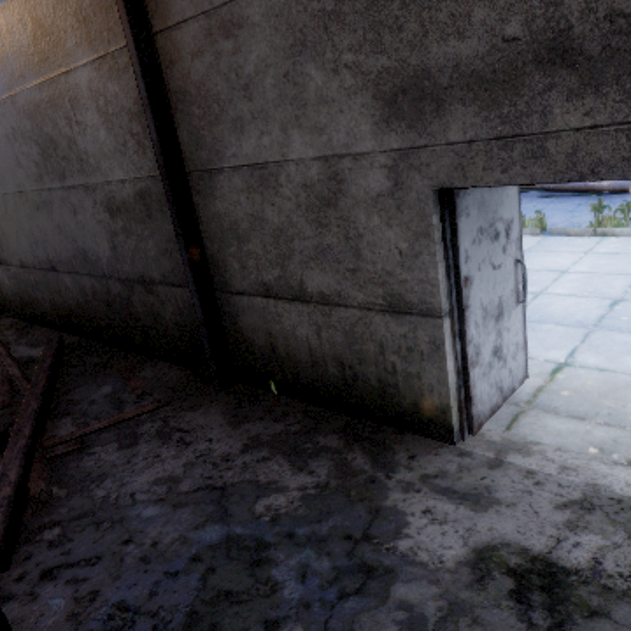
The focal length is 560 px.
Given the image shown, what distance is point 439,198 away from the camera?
4213 millimetres

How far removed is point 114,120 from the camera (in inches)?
252

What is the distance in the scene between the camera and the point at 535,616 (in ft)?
10.6

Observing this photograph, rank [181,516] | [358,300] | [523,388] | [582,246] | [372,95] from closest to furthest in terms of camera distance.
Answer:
[372,95] → [181,516] → [358,300] → [523,388] → [582,246]

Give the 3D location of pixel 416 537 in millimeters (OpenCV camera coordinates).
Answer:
(695, 1548, 3935)

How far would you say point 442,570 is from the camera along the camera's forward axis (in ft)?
11.9

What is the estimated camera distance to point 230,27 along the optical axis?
4.78 metres

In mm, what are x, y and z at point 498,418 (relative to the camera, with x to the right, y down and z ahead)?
(1709, 965, 5335)

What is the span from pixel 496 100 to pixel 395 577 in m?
3.11

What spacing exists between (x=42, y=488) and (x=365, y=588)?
3268 millimetres

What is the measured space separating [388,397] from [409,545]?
5.06 feet

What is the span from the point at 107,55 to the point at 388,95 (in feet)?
11.9

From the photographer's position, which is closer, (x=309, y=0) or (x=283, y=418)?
(x=309, y=0)

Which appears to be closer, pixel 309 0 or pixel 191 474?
pixel 309 0

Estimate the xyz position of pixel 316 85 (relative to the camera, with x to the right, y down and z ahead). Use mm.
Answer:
(-2, -1811, 4425)

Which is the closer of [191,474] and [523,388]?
[191,474]

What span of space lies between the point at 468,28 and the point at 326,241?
2.00m

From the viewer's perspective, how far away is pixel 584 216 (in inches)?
460

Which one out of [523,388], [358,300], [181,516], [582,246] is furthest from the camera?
[582,246]

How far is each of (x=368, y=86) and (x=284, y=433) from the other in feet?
10.5

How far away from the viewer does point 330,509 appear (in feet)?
14.3

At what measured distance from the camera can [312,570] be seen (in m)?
3.79

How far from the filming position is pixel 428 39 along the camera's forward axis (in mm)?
3727
